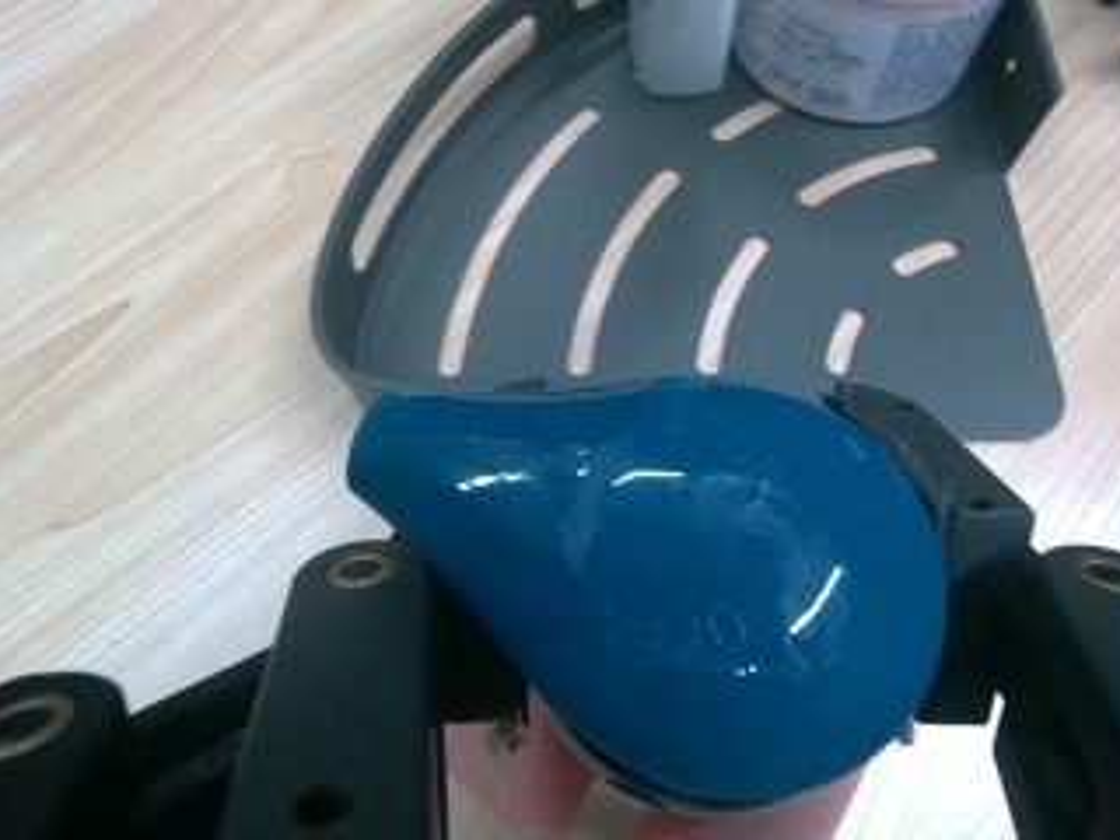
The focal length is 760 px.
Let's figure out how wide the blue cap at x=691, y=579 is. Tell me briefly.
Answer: Something like 0.048 m.
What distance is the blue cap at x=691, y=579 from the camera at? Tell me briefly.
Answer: Around 0.071 m.
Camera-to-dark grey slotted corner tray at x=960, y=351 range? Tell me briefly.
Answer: Its depth is about 0.243 m.
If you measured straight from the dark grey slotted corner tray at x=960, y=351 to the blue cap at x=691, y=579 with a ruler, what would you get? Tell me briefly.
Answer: Roughly 0.203 m in a straight line.
